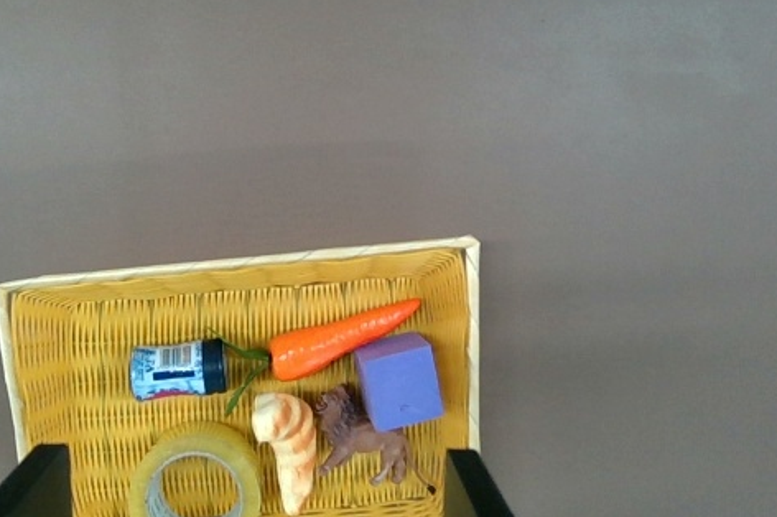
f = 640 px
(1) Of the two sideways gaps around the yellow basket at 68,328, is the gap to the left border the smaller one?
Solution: Yes.
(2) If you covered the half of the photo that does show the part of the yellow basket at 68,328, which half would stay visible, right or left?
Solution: Right.
